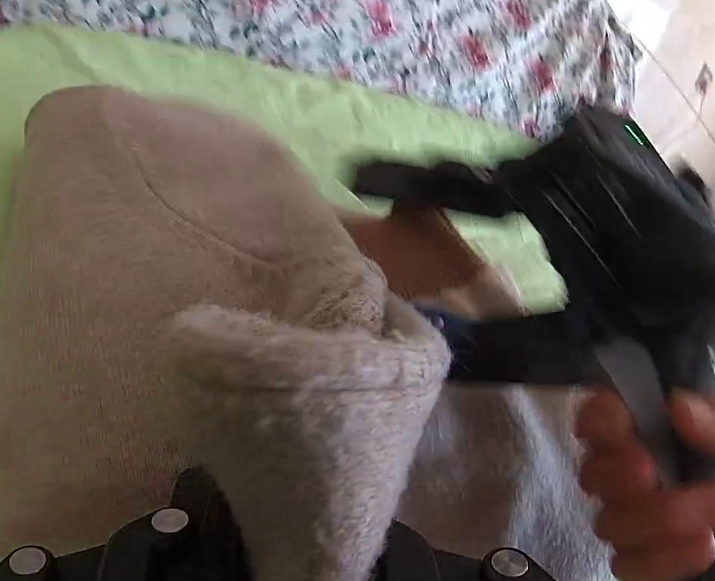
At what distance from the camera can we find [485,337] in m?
0.199

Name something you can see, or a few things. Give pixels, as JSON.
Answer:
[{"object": "fuzzy beige sweater", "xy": [165, 273]}]

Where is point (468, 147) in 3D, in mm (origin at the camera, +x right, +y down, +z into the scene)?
(134, -166, 524)

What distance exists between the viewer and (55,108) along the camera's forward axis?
0.628 feet

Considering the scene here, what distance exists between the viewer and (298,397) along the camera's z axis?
0.072m

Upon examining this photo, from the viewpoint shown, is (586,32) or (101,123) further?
(586,32)

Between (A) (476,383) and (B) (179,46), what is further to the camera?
(B) (179,46)

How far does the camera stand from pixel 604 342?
6.56 inches

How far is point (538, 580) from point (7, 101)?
0.392 meters

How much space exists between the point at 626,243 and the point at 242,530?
0.132 meters

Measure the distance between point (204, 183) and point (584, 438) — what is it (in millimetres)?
188

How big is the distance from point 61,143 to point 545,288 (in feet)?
1.381

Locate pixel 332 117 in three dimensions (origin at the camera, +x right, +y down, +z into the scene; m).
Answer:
(-0.020, -0.163, 0.423)

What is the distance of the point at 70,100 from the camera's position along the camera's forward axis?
0.642ft

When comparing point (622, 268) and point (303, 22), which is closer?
point (622, 268)

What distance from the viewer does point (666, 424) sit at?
0.142 m

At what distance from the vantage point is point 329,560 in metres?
0.070

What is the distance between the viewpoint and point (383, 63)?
0.480 metres
